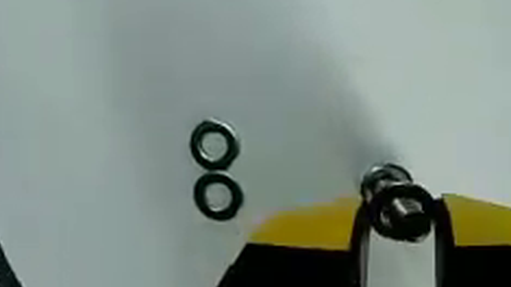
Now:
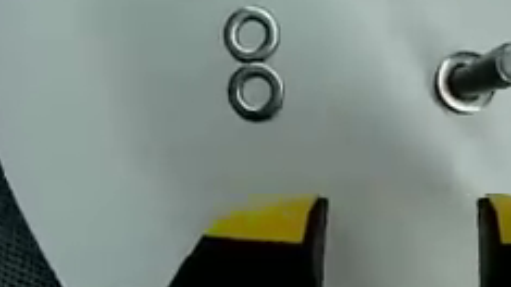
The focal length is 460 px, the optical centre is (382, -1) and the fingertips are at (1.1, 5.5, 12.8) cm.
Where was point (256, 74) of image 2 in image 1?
[219, 180]
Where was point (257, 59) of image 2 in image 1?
[220, 167]
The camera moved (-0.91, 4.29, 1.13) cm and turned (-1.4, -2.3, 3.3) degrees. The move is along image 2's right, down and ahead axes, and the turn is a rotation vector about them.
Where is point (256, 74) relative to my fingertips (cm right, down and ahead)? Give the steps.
Same point in image 1: (219, 180)
Lens distortion: too large to triangulate
Depth ≈ 15.2 cm
Right of the camera ≈ -4.3 cm
Down from the camera ≈ 2.6 cm
From the fingertips = (right, down, depth) - fingertips = (-4.3, 2.6, 15.2) - (1.1, 5.5, 12.8) = (-5.4, -2.9, 2.4) cm
Would the fingertips close on that exact spot? no
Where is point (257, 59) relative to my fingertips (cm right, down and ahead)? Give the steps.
Same point in image 1: (220, 167)
Lens distortion: too large to triangulate
Depth ≈ 15.3 cm
Right of the camera ≈ -4.3 cm
Down from the camera ≈ 2.1 cm
From the fingertips = (right, down, depth) - fingertips = (-4.3, 2.1, 15.3) - (1.1, 5.5, 12.8) = (-5.4, -3.4, 2.5) cm
Would the fingertips close on that exact spot? no
